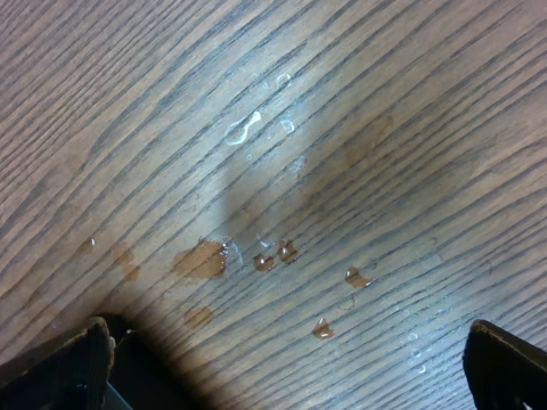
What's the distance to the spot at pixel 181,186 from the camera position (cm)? About 19.0 cm.
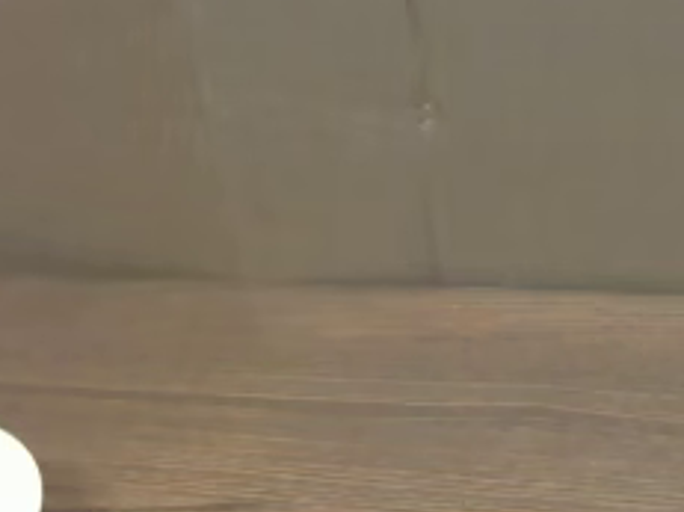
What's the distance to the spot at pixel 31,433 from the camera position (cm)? About 53.9 cm.
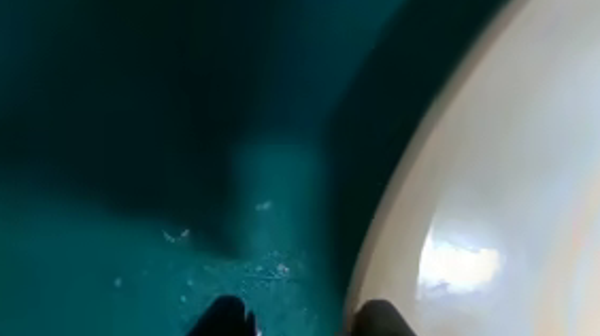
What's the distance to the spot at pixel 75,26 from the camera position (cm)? About 9.2 cm.
